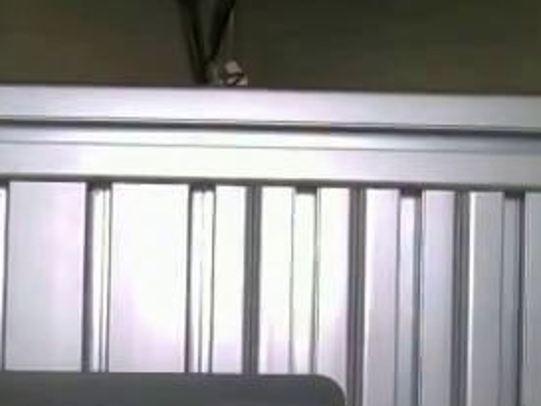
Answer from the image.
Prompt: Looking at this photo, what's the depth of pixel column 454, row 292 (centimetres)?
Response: around 30.2 cm

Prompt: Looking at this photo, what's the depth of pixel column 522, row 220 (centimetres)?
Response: around 30.9 cm

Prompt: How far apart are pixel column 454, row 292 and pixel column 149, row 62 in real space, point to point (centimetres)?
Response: around 93.2 cm

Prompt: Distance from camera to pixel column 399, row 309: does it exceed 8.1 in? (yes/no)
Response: yes

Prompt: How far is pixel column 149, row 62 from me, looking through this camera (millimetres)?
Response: around 1169 mm

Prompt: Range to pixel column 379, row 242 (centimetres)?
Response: around 30.4 cm

